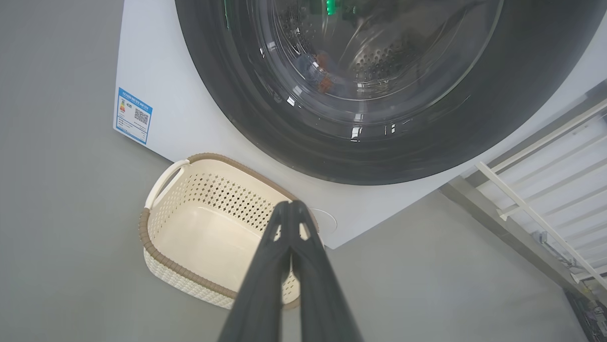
Where in the image do you see the white railing, and how far from the camera (in centimeters)?
Answer:
(541,209), 152.2 cm
What distance separates the spot at pixel (324,217) from the camera? Answer in a sentence.
Answer:
In this image, the depth of the spot at pixel (324,217) is roughly 56.0 cm.
